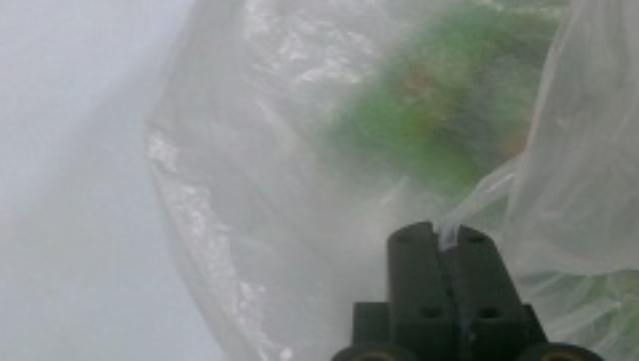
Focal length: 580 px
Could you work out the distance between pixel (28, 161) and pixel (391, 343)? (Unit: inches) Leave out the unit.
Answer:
7.3
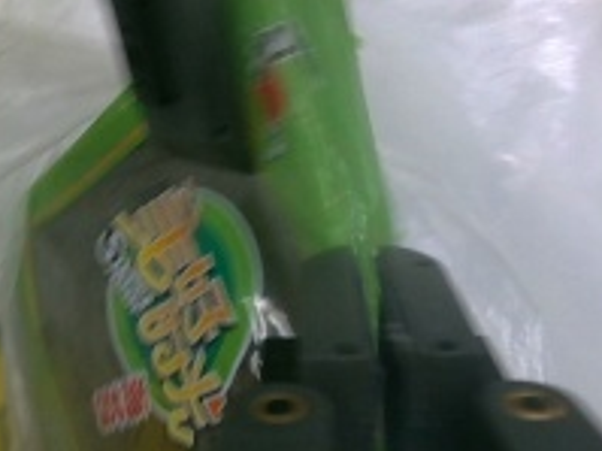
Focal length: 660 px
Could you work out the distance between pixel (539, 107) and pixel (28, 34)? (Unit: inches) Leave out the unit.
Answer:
8.1
